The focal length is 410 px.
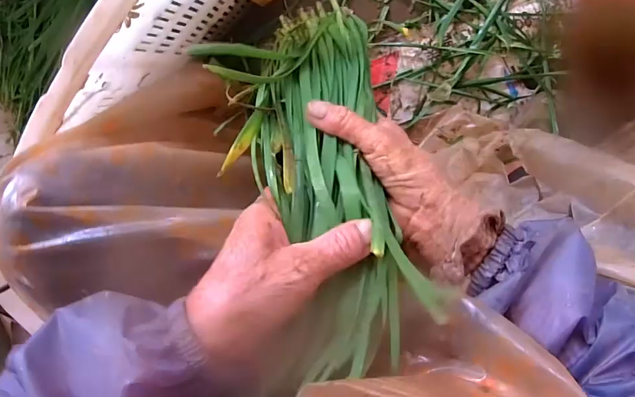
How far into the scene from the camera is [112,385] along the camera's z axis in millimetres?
167

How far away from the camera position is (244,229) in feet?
0.73

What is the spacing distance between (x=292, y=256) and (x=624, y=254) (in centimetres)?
29.4

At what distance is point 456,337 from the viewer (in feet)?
0.81

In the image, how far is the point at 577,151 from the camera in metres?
0.34

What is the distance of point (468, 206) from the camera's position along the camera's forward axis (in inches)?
10.04

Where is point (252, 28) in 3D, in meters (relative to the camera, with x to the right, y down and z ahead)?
(-0.101, -0.272, 0.599)

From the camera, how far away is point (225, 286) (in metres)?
0.20

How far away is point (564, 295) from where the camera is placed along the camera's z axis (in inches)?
8.93

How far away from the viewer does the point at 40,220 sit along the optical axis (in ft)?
0.75

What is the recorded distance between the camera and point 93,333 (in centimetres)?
18.6

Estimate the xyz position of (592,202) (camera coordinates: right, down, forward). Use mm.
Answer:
(271, -1, 331)

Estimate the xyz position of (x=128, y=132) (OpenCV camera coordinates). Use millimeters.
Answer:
(-180, -66, 354)

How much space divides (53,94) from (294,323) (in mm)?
278
